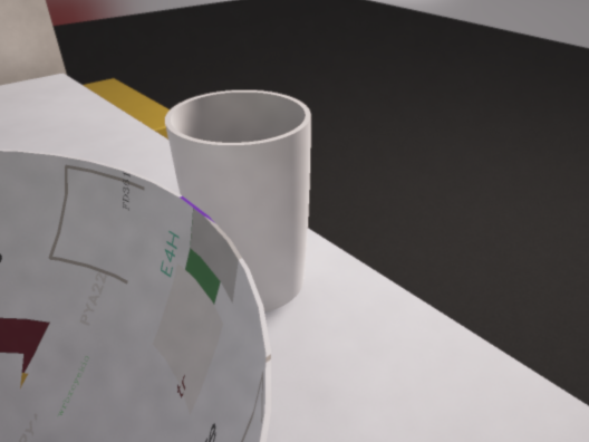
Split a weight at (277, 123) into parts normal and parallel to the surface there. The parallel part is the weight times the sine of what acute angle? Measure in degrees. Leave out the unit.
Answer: 89
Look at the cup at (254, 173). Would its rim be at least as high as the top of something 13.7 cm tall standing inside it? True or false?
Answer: False
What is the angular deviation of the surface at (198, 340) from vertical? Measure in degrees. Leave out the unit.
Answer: 29
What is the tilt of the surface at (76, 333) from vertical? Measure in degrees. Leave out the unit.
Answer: 36
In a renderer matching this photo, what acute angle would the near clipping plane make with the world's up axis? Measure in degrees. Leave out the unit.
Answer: 33
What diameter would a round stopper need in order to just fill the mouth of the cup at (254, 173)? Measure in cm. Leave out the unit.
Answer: 6.6
